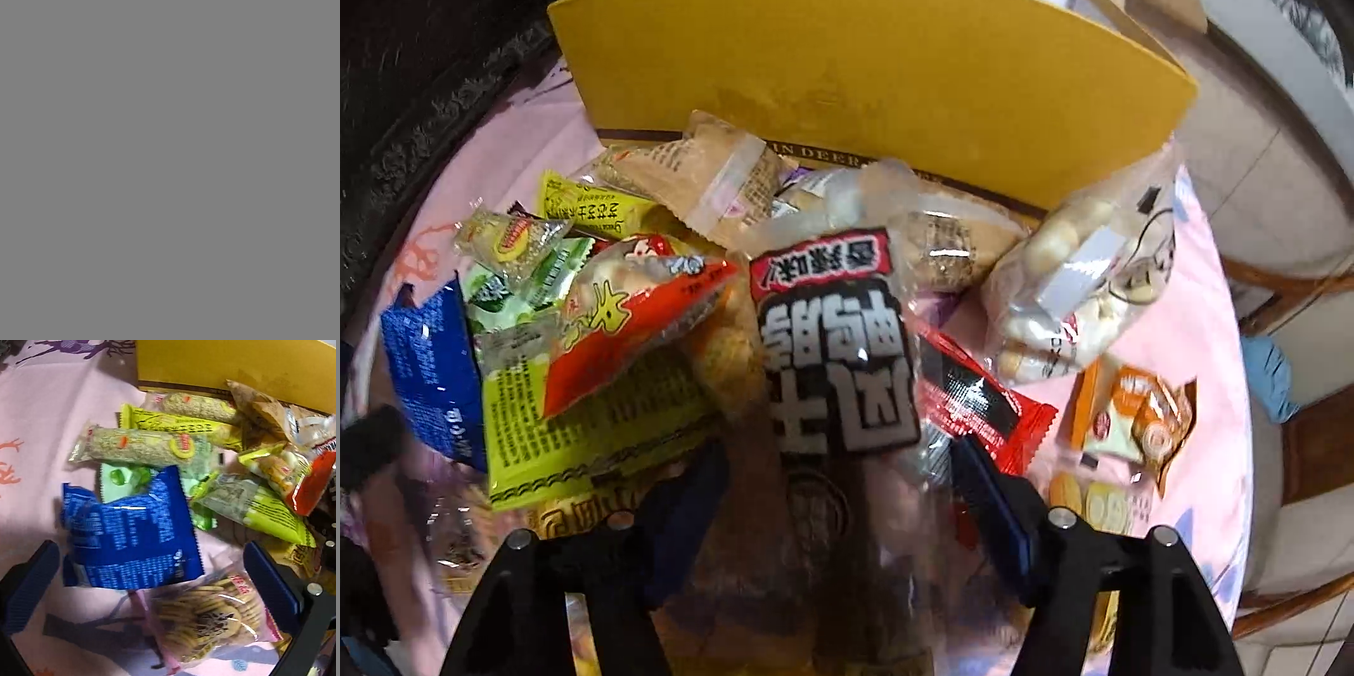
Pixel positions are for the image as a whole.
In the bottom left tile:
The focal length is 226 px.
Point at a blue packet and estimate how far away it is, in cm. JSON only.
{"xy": [129, 530], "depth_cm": 13.9}
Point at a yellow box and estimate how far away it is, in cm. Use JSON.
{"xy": [224, 350], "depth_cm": 19.9}
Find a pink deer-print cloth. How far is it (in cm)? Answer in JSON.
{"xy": [11, 420], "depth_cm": 25.5}
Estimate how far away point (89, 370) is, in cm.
29.4
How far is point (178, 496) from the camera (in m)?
0.152
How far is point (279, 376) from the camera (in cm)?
21.0
